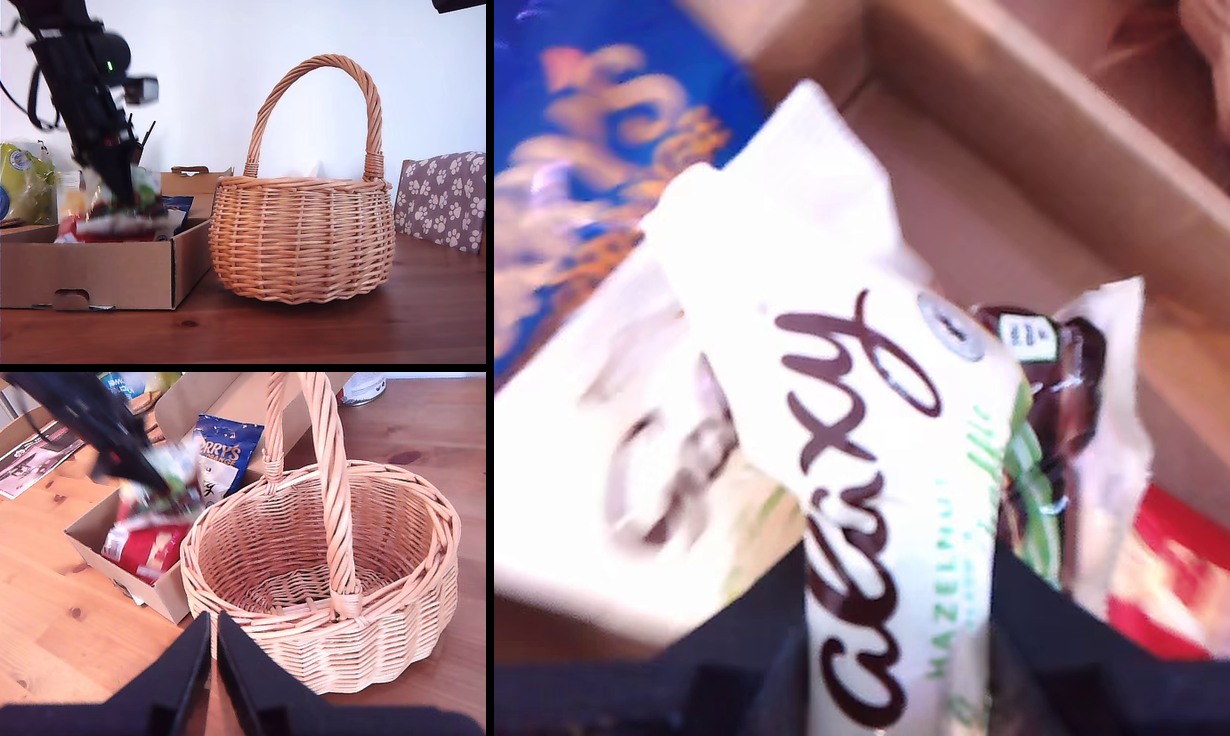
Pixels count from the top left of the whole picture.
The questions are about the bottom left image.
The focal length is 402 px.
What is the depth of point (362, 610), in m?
0.258
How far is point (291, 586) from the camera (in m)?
0.412
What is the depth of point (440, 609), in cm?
27.7
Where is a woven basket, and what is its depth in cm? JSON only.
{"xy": [397, 617], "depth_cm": 26.2}
